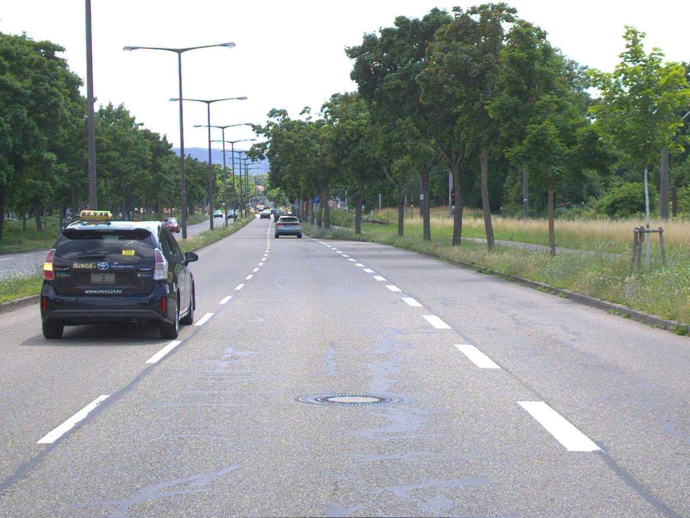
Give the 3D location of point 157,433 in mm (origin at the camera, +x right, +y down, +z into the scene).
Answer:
(-1389, 1277, 10935)

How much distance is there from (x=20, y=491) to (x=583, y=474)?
348 centimetres

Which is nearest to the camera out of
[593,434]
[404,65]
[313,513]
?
[313,513]

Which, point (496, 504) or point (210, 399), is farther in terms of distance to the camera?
point (210, 399)

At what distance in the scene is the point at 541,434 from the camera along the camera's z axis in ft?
36.3

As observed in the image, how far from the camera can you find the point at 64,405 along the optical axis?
41.3ft

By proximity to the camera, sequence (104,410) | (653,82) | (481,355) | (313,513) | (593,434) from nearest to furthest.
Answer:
(313,513) → (593,434) → (104,410) → (481,355) → (653,82)

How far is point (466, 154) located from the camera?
66772 mm

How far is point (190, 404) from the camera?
41.7ft

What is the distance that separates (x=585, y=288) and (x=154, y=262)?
15.1 metres

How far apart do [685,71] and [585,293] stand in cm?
493

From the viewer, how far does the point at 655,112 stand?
31.0 meters

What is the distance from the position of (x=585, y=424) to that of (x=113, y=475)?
13.9ft

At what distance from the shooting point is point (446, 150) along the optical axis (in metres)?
75.0

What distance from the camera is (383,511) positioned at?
8.00m

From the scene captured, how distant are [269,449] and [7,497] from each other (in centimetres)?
231

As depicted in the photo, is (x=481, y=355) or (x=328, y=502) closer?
(x=328, y=502)

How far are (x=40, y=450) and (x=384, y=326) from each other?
40.2ft

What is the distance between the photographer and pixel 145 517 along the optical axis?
25.7 ft

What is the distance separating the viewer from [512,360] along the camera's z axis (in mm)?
17101

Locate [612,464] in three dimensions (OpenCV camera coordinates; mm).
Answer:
(1764, 1347, 9739)

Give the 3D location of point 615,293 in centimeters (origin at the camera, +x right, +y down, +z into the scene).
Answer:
(512, 65, 2797)

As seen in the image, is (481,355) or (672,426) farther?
(481,355)
